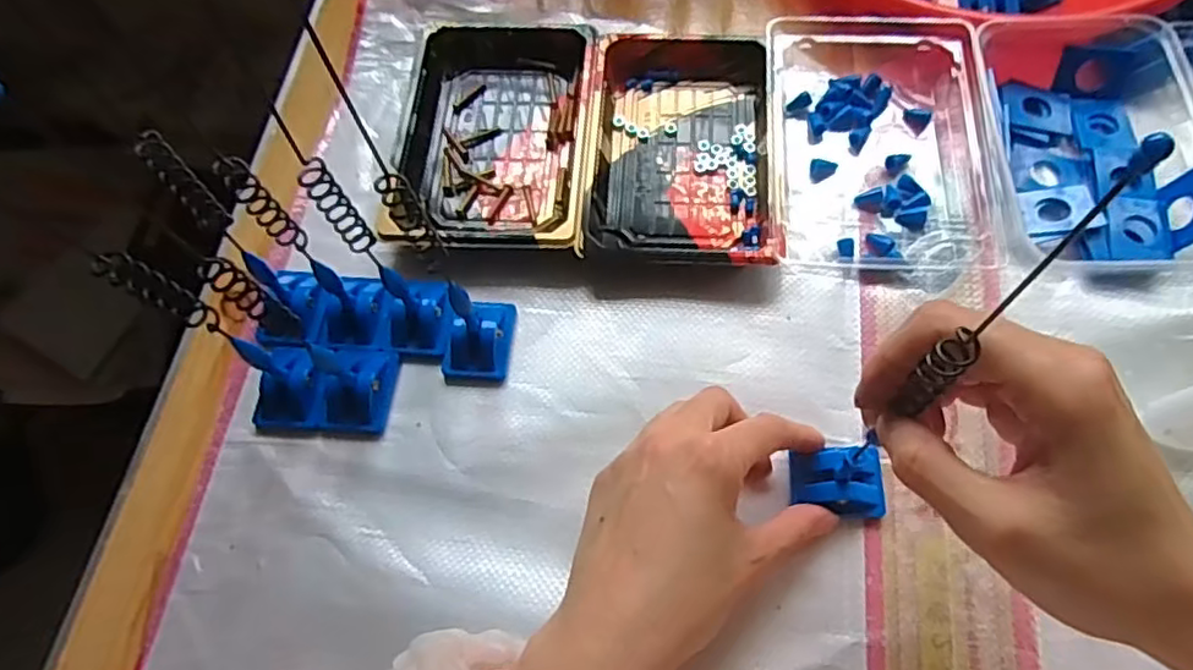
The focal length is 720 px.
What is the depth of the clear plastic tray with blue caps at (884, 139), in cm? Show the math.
Endpoints: (926, 20), (926, 293)
Real size: about 15.6 cm
Size in the image = 293 - 20 = 273 px
Depth = focal length * real size / size in the image = 720 * 15.6 / 273 = 41.1 cm
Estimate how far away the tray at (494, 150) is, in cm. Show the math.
Endpoints: (492, 25), (492, 246)
Real size: about 13.1 cm
Size in the image = 246 - 25 = 221 px
Depth = focal length * real size / size in the image = 720 * 13.1 / 221 = 42.7 cm
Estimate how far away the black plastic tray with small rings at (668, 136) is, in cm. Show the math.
Endpoints: (679, 38), (679, 257)
Real size: about 12.7 cm
Size in the image = 257 - 38 = 219 px
Depth = focal length * real size / size in the image = 720 * 12.7 / 219 = 41.8 cm
